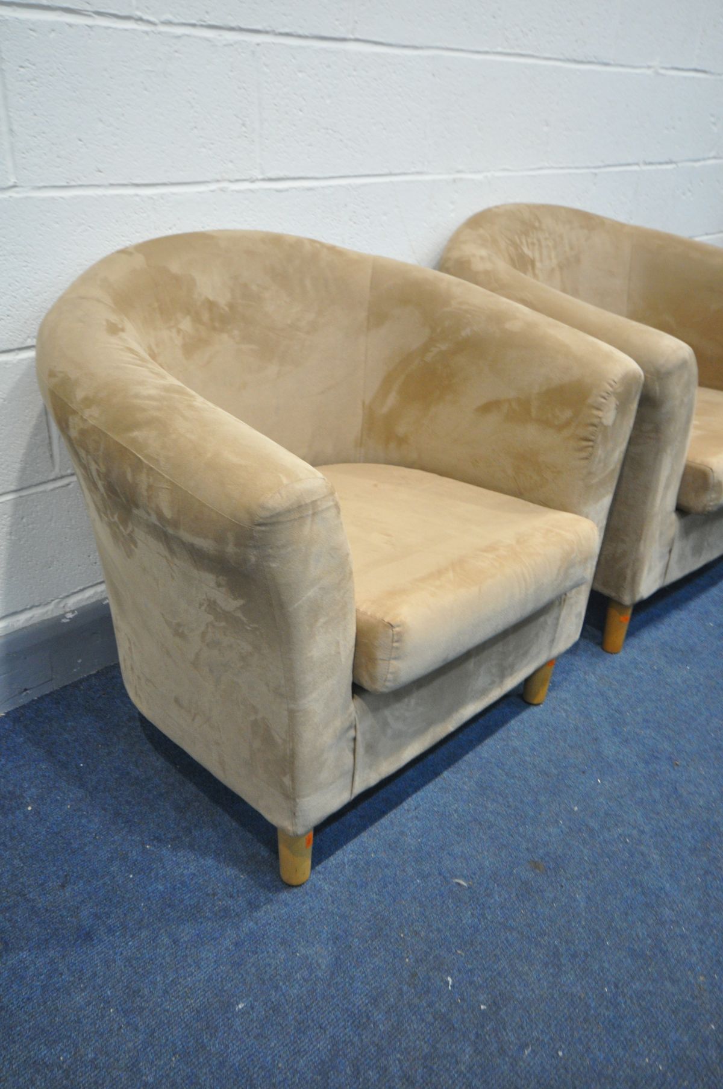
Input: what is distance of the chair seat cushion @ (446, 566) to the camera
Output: The depth is 76.4 inches.
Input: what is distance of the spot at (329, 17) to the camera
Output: The depth is 92.7 inches.
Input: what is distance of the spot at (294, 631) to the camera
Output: The depth is 66.4 inches.
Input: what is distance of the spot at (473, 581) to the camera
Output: The depth is 75.4 inches.
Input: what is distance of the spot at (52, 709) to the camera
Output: The depth is 93.2 inches.
